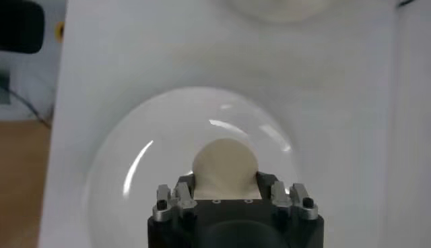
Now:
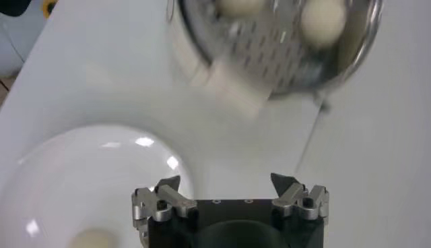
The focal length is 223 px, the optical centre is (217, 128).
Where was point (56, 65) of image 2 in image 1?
[93, 44]
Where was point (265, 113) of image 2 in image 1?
[339, 32]
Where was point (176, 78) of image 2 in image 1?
[227, 20]
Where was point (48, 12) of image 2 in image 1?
[61, 36]
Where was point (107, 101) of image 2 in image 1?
[161, 69]
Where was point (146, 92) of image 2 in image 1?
[199, 46]
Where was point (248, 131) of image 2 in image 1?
[327, 59]
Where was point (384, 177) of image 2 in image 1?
out of view
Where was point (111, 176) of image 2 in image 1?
[194, 154]
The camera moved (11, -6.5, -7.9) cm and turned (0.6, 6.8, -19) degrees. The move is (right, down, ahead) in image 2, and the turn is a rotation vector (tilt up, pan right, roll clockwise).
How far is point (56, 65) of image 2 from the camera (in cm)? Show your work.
Same point in image 1: (93, 44)
Lens distortion: small
With the camera's turn undone = (93, 44) rotated by (-0.6, -6.8, 19) degrees = (94, -2)
Shift in y = -2 − 65 = -67 px
Pixels from centre = -2 − 128 = -130 px
Depth = (focal length × move down − pixels from centre × move ahead) ÷ shift = (223 × (-6.5) − (-130) × (-7.9)) ÷ (-67) = (-1449.5 − 1027) ÷ (-67) = -2476.5 ÷ (-67) = 37.0 cm
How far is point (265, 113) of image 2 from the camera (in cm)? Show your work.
Same point in image 1: (339, 32)
Lens distortion: small
With the camera's turn undone = (339, 32) rotated by (-0.6, -6.8, 19) degrees = (329, 78)
Shift in x = 329 − 265 = 64 px
Pixels from centre = 329 − 217 = 112 px
Depth = (focal length × move right − pixels from centre × move ahead) ÷ shift = (223 × 11 − 112 × (-7.9)) ÷ 64 = (2453 − (-884.8)) ÷ 64 = 3337.8 ÷ 64 = 52.2 cm
